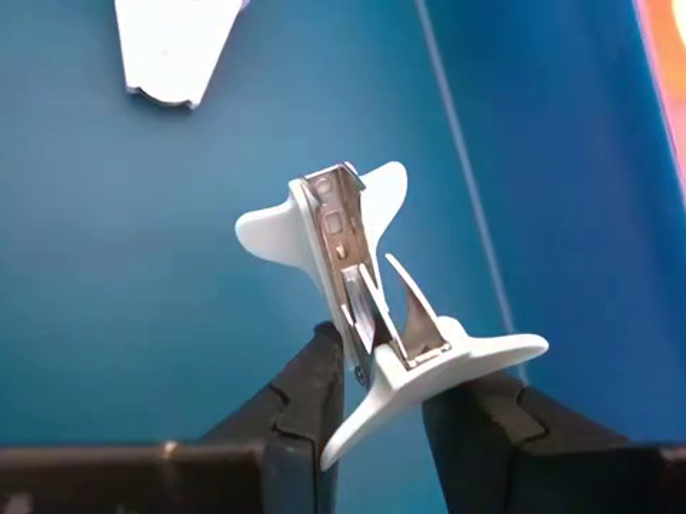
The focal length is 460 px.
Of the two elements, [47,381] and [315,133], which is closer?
[47,381]

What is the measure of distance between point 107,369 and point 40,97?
0.074 m

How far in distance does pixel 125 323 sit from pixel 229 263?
0.033 m

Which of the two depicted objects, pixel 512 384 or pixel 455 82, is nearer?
pixel 512 384

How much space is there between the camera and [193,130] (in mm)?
136

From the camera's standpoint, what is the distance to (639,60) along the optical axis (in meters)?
0.135

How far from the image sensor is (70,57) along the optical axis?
0.406ft

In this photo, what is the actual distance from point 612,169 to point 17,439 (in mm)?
183

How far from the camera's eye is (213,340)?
13.3cm

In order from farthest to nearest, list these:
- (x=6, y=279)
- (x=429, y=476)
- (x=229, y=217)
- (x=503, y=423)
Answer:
(x=429, y=476) > (x=229, y=217) > (x=6, y=279) > (x=503, y=423)

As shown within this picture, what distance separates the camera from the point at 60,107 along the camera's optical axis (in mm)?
121

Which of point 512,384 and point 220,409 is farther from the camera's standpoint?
point 220,409

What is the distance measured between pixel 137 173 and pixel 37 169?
2.4 centimetres

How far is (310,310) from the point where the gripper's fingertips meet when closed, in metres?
0.042

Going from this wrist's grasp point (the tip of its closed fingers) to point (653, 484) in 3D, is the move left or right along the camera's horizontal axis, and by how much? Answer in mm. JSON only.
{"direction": "right", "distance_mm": 17}

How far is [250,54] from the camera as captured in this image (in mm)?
146

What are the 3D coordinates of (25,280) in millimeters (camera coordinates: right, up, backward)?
(-80, -6, -114)

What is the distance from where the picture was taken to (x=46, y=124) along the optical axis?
12.0 cm

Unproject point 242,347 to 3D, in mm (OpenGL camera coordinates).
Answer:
(-30, -27, -137)

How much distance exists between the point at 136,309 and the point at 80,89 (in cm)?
6.2

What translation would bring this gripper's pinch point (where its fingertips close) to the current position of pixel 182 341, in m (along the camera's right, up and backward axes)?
(-0.054, -0.004, -0.020)

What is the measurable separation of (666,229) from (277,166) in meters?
0.120

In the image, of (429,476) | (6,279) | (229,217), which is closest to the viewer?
(6,279)

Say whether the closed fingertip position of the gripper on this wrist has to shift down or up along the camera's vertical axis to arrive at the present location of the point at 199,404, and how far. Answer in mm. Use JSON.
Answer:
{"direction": "down", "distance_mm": 22}

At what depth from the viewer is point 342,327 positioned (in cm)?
9.6

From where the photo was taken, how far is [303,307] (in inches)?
5.77

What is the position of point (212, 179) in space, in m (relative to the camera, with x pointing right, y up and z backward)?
(-0.039, 0.023, -0.138)
